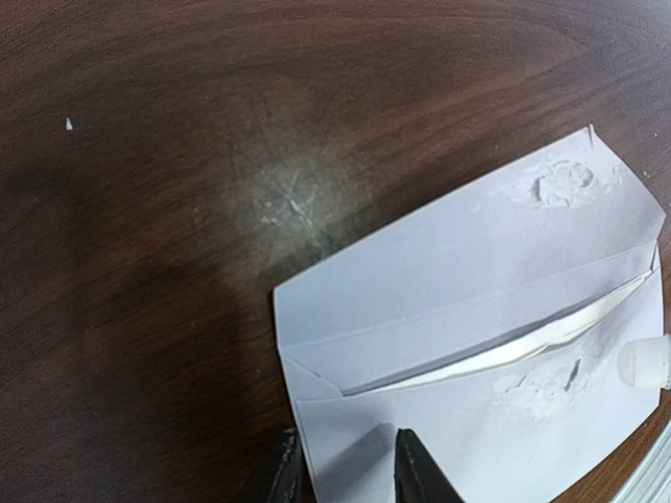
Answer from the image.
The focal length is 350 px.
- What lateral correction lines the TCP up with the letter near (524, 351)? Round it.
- right by 7 centimetres
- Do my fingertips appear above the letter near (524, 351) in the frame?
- no
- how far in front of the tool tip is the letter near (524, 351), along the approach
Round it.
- approx. 3 centimetres
